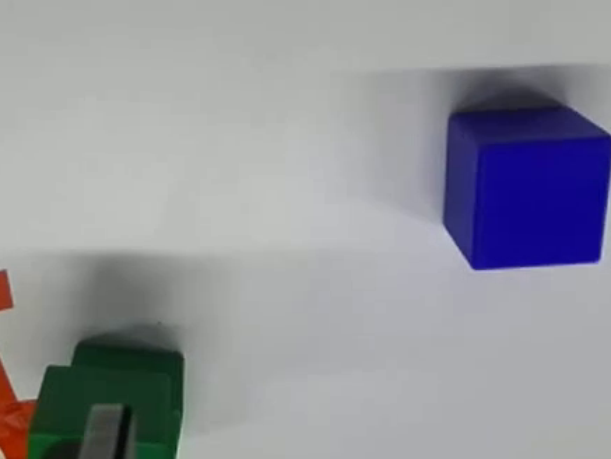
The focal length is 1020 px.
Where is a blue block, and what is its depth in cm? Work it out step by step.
Location: (532, 158)
Edge pixels: (445, 192), (609, 182)
Span in the image = sqrt((609 - 445)^2 + (192 - 182)^2) = 164 px
True span ≈ 6.0 cm
Distance = focal length * true span / span in the image = 1020 * 6.0 / 164 = 37.3 cm
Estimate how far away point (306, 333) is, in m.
0.445
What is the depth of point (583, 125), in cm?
37.1
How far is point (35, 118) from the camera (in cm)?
40.2
